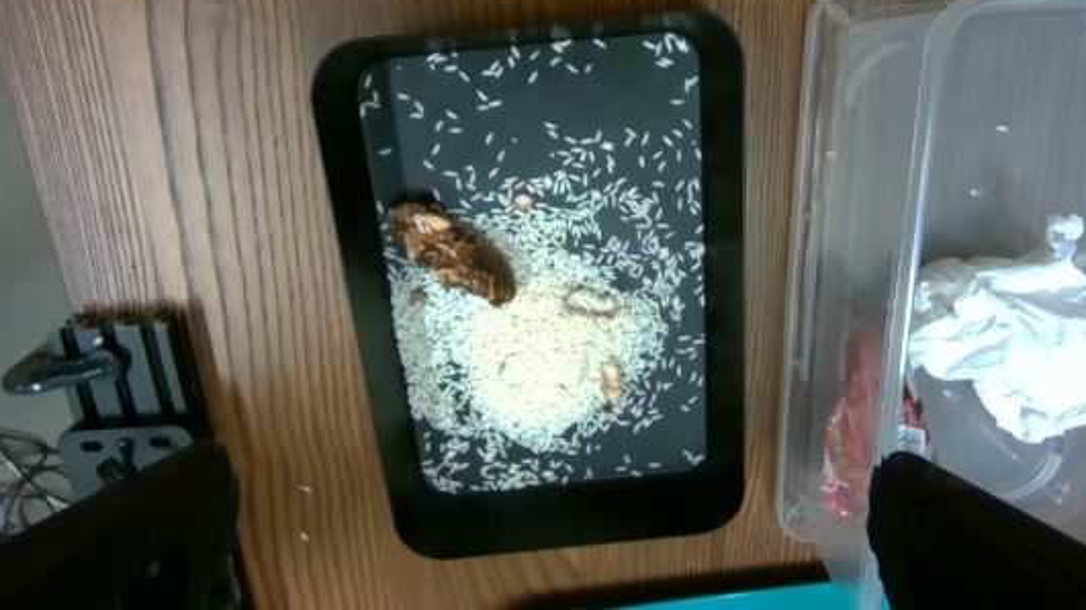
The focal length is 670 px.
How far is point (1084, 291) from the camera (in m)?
0.319
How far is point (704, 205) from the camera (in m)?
0.341
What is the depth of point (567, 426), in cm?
37.8
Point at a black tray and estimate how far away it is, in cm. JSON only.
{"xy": [684, 498], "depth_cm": 39.4}
